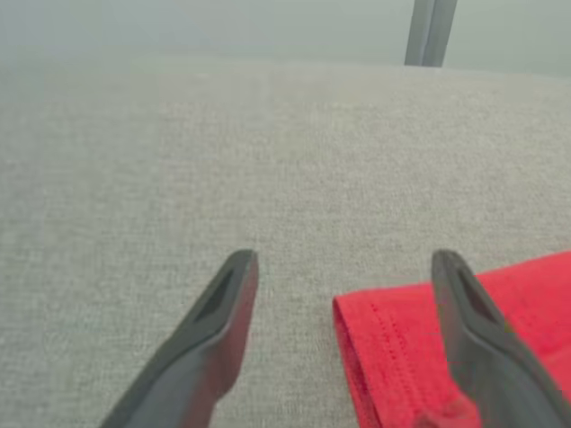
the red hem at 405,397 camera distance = 6.1 inches
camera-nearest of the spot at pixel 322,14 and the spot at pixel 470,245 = The spot at pixel 470,245
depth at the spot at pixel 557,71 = 29.1 inches
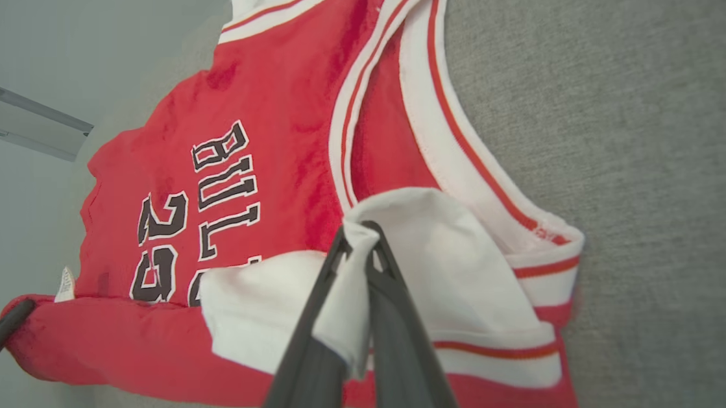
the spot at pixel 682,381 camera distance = 3.6 inches
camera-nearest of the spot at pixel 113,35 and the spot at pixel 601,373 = The spot at pixel 601,373
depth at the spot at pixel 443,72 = 6.1 inches
